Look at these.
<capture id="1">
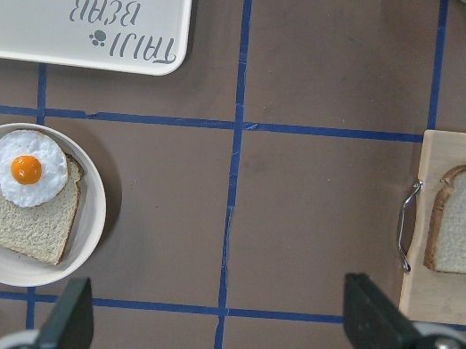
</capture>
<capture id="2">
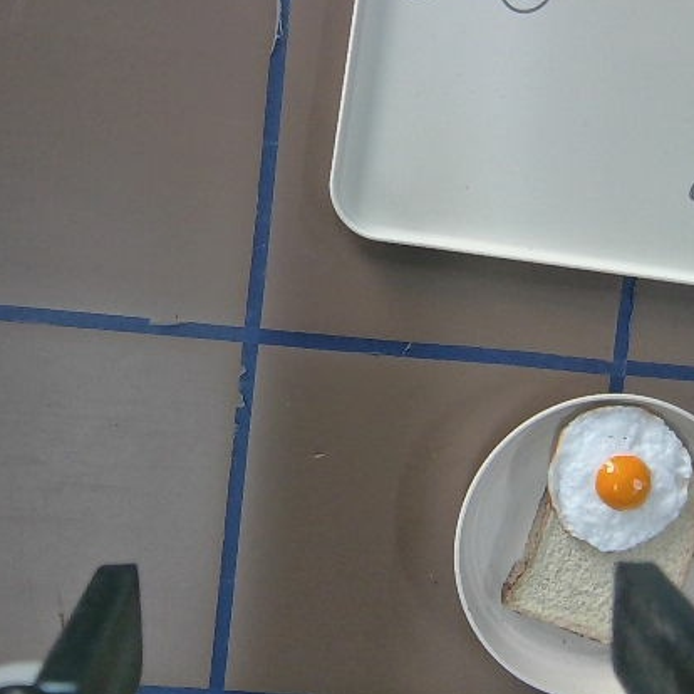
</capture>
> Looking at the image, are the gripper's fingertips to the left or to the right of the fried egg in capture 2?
Left.
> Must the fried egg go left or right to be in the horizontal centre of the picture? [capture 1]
Right.
